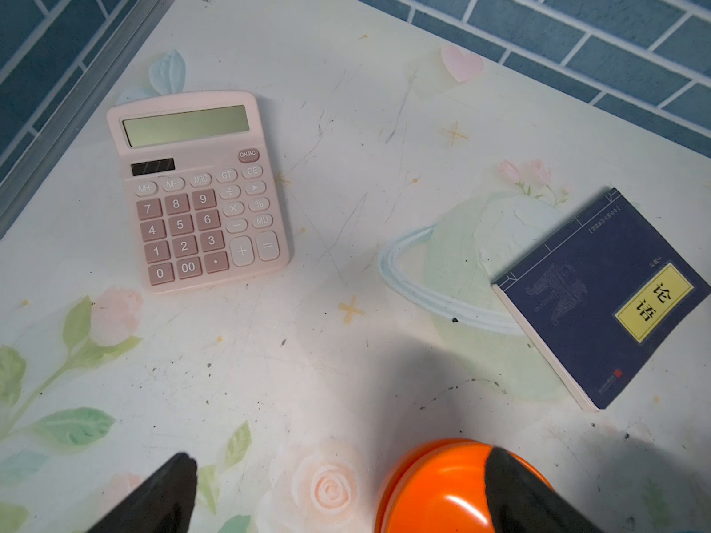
Quick one: depth of the point at 476,293?
a. 28.4 cm
b. 42.5 cm
c. 18.9 cm
d. 12.6 cm
Answer: a. 28.4 cm
Say which is more distant from the camera: the point at 335,41 or the point at 65,348.
a. the point at 65,348
b. the point at 335,41
Answer: b. the point at 335,41
What's the camera's distance to the point at 533,360?
a. 49.2 cm
b. 27.6 cm
Answer: b. 27.6 cm
what is distance of the point at 229,223 to the camera
a. 47.2 cm
b. 12.4 cm
c. 24.2 cm
Answer: c. 24.2 cm
Length of the straight line joining the point at 230,308 and the point at 229,223?
a. 13.5 cm
b. 3.2 cm
c. 1.5 cm
d. 6.6 cm
Answer: d. 6.6 cm
How far away from the viewer does the point at 230,308 sit?
a. 24.1 cm
b. 13.3 cm
Answer: a. 24.1 cm
Please estimate how far the point at 65,348 lies from the point at 335,41.
a. 21.6 cm
b. 37.5 cm
c. 65.2 cm
d. 12.4 cm
Answer: b. 37.5 cm
